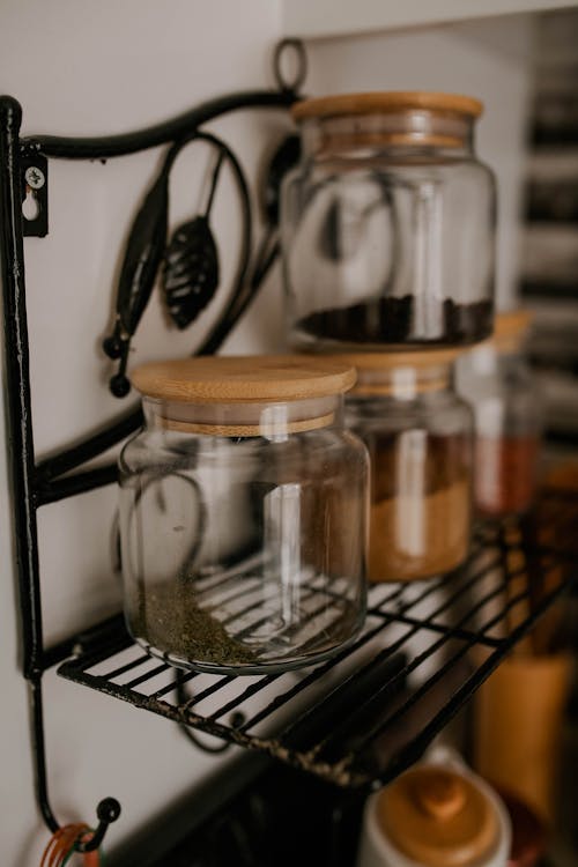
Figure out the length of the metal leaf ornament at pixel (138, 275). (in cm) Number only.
9.3
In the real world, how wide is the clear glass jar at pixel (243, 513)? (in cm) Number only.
9.8
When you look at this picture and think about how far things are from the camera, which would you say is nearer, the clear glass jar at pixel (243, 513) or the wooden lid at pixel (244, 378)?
wooden lid
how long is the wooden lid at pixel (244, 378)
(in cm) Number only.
8.3
